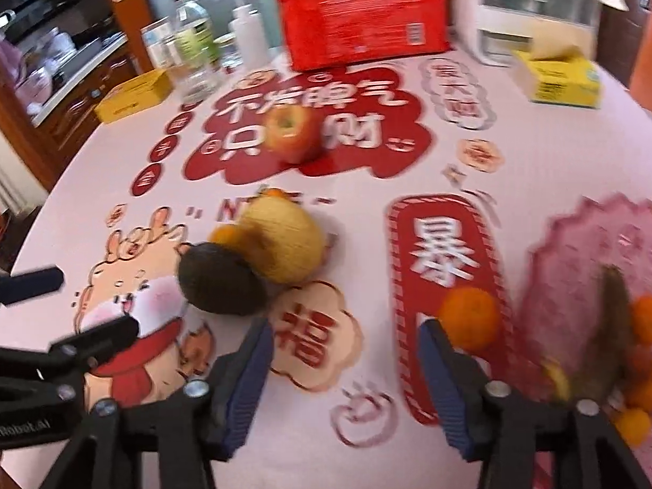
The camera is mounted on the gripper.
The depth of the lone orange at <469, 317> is 20 cm.
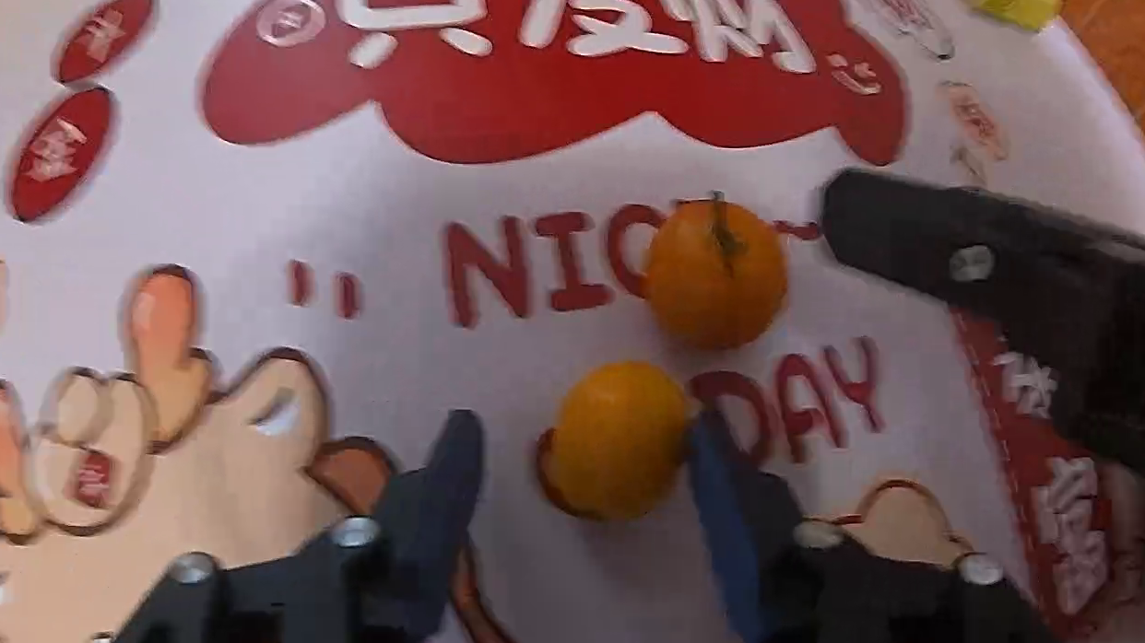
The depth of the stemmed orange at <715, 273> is 13 cm.
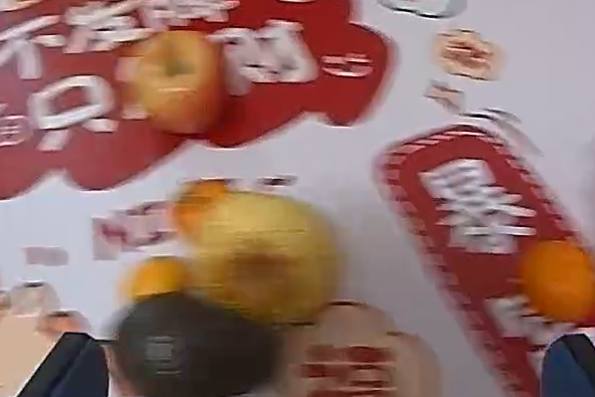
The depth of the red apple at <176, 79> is 37 cm.
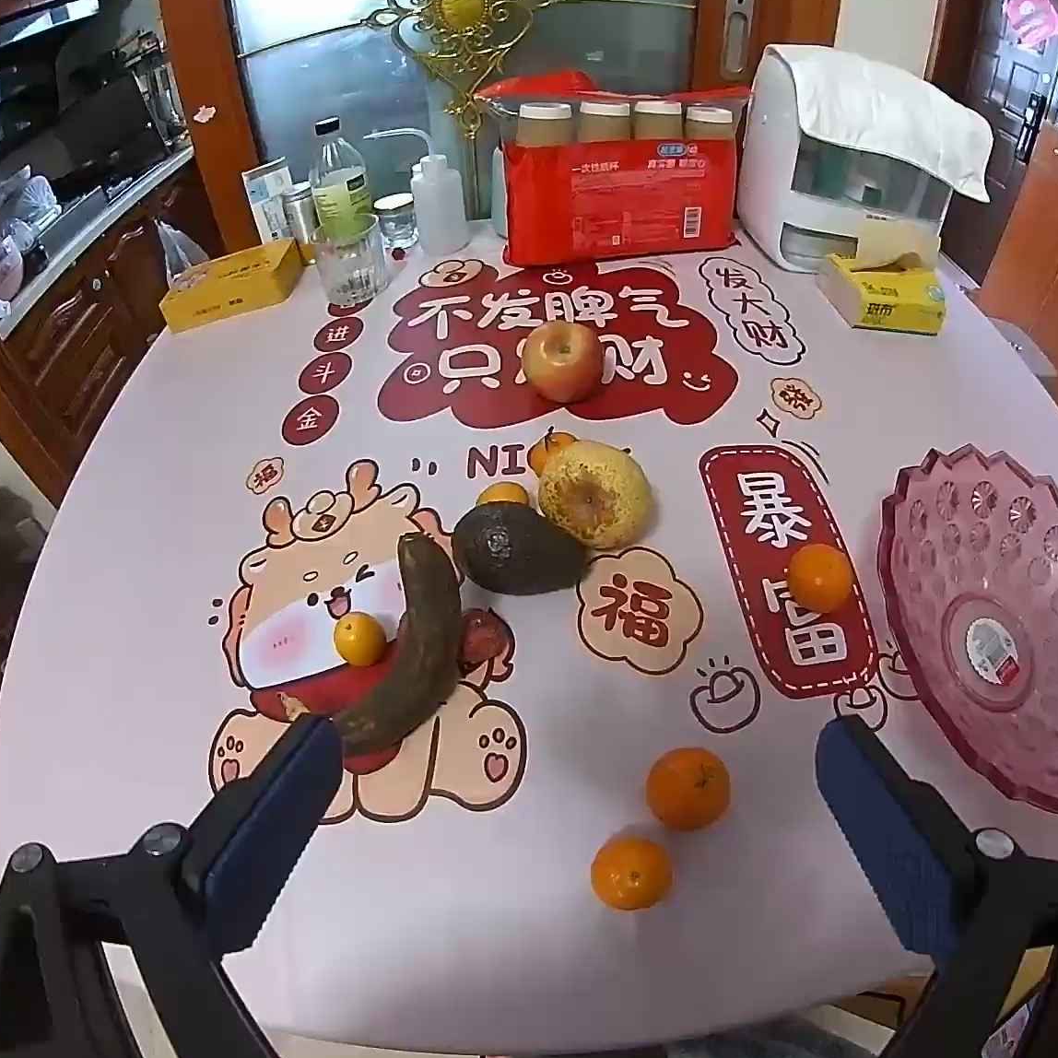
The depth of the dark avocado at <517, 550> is 33 cm.
